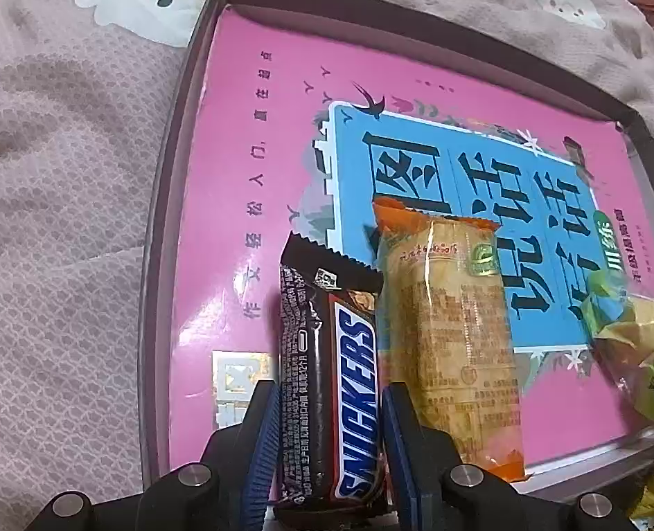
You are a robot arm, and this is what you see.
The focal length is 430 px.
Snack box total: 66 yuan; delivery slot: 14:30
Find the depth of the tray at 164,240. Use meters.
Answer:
about 0.120 m
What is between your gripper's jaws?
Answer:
A Snickers bar in a dark brown wrapper is between my jaws.
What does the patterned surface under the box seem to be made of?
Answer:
It seems to be made of soft fabric.
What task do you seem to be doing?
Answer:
Picking up or placing packaged snacks
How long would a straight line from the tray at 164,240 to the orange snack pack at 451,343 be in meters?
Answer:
about 0.093 m
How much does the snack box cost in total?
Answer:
66 yuan
